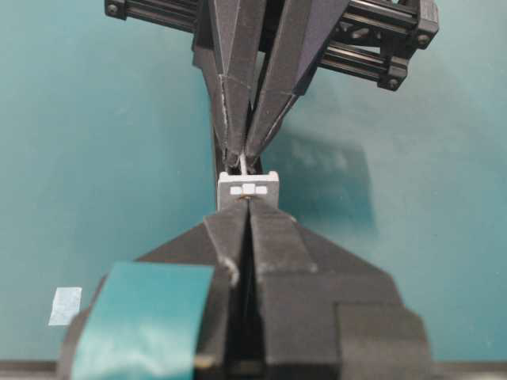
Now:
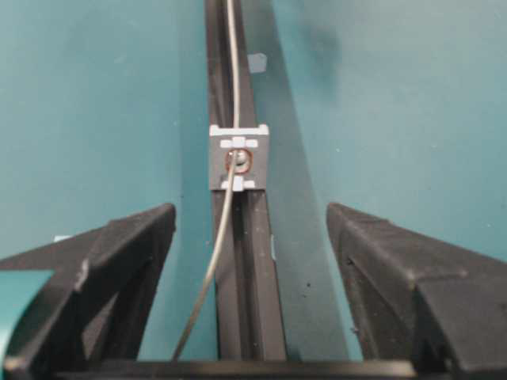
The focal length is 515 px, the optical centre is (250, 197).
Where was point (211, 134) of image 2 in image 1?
[221, 180]
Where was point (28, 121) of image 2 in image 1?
[26, 165]
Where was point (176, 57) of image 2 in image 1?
[174, 99]
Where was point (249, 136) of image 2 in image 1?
[259, 183]
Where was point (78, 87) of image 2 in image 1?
[76, 130]
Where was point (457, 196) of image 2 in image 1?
[460, 237]
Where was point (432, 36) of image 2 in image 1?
[425, 77]
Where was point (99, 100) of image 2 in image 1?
[98, 143]
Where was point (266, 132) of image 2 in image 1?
[276, 179]
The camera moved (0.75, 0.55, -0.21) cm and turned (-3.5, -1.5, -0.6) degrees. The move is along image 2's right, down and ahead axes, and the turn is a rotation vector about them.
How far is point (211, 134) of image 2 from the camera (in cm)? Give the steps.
In image 1: (221, 180)
Lens distortion: small
Without the rotation = (221, 180) rotated by (3.5, 1.5, 0.6) degrees = (235, 148)
Parallax in x = 235 - 211 = 24 px
Pixels from centre = 235 - 250 = -15 px
Depth = (focal length × move right - pixels from centre × move ahead) / parallax = (515 × 0.75 - (-15) × (-0.21)) / 24 = (386.25 - 3.15) / 24 = 383.1 / 24 = 16.0 cm
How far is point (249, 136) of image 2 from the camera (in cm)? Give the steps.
In image 1: (259, 183)
Lens distortion: small
Without the rotation = (259, 183) rotated by (3.5, 1.5, 0.6) degrees = (273, 152)
Parallax in x = 273 - 249 = 24 px
Pixels from centre = 273 - 250 = 23 px
Depth = (focal length × move right - pixels from centre × move ahead) / parallax = (515 × 0.75 - 23 × (-0.21)) / 24 = (386.25 - (-4.83)) / 24 = 391.08 / 24 = 16.3 cm
